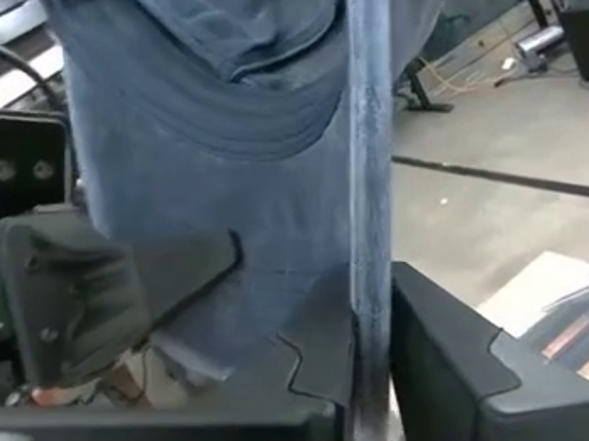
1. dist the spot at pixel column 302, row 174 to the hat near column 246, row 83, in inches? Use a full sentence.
A straight line from the spot at pixel column 302, row 174 to the hat near column 246, row 83 would be 1.2 in long.
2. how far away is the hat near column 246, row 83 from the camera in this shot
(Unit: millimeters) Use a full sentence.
The hat near column 246, row 83 has a depth from the camera of 158 mm.
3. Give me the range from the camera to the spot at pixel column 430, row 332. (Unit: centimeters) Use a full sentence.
In camera coordinates, the spot at pixel column 430, row 332 has a depth of 7.7 cm.
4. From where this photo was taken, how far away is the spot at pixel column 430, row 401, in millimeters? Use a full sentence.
The spot at pixel column 430, row 401 lies at roughly 78 mm from the camera.
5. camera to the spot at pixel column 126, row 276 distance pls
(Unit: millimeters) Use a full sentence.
The spot at pixel column 126, row 276 sits 190 mm from the camera.
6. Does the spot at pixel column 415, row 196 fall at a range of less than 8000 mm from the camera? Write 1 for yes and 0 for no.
1
